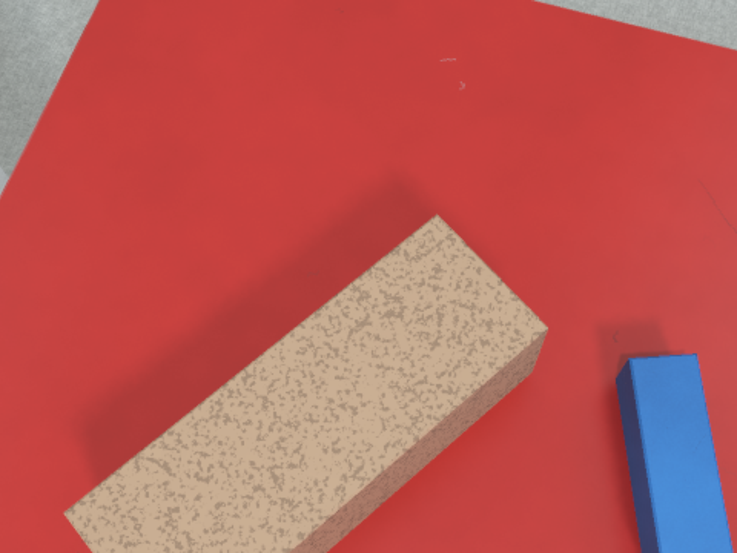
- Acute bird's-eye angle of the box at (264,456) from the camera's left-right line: 40°
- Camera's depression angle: 68°
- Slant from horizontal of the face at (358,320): 0°
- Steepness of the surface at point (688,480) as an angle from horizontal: 0°
